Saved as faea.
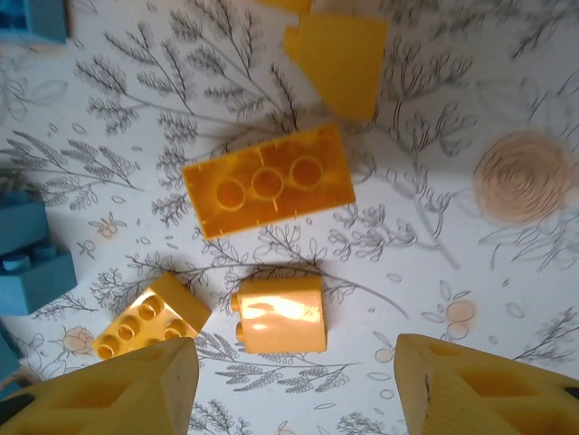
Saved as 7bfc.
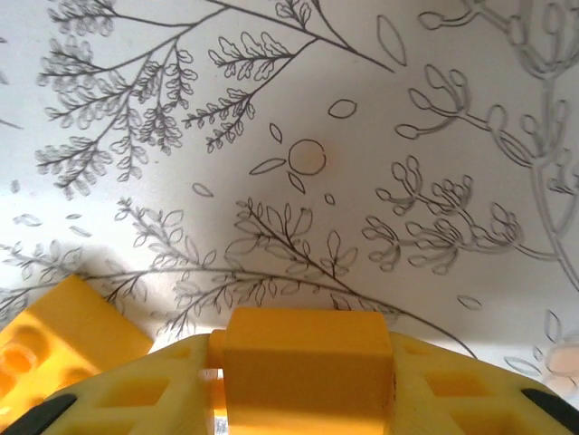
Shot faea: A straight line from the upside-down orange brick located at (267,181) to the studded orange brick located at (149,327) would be 8.9 cm long.
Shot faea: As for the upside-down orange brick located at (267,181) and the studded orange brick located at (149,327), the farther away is the studded orange brick.
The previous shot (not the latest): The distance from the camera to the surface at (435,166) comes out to 15.2 cm.
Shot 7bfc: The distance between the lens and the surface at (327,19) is 7.5 cm.
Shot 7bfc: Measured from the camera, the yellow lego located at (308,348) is 8.0 cm away.
